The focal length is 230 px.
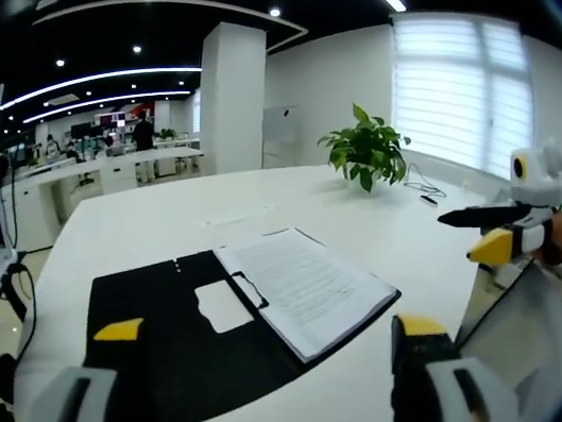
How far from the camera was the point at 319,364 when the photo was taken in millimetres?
219

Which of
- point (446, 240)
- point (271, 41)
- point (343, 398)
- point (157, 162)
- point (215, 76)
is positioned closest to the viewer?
point (343, 398)

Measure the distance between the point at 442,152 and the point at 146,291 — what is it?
2563mm

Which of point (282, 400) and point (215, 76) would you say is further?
point (215, 76)

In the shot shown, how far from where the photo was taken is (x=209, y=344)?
23.5 cm

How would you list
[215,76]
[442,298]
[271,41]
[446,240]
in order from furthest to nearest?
[271,41] → [215,76] → [446,240] → [442,298]

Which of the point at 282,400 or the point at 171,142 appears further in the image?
the point at 171,142

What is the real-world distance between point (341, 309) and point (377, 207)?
0.565 meters

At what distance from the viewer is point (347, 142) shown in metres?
0.903

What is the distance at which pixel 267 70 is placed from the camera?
3.724 m

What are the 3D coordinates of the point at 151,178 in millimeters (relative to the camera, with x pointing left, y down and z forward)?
(2695, -712, 4081)

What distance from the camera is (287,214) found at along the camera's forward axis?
2.180ft

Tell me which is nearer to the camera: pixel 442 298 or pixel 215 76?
pixel 442 298

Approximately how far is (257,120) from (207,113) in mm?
707

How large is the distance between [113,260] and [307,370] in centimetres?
43.2

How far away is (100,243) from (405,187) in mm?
1377

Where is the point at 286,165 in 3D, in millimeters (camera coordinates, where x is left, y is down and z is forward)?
(-93, -773, 3729)

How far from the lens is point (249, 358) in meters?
0.223

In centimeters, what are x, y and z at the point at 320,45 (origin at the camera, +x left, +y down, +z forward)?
(-63.2, -253.6, 269.5)

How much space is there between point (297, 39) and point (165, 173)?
376.9 centimetres

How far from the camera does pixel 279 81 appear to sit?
138.51 inches

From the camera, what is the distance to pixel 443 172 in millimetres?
1853

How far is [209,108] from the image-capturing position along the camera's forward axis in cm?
264.7
